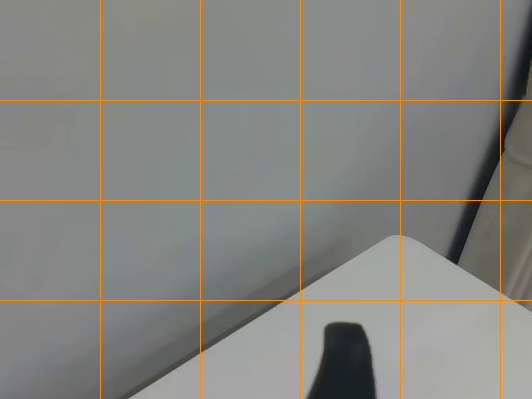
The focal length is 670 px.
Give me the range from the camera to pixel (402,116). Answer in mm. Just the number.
994

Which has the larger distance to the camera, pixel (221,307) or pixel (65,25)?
pixel (221,307)

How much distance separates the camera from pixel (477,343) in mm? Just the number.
771

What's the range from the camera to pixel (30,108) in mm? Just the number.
522

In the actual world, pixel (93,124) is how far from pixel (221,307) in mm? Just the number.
369

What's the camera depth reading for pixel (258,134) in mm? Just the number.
750

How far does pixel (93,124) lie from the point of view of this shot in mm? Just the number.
573

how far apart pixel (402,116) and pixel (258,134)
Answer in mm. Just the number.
326

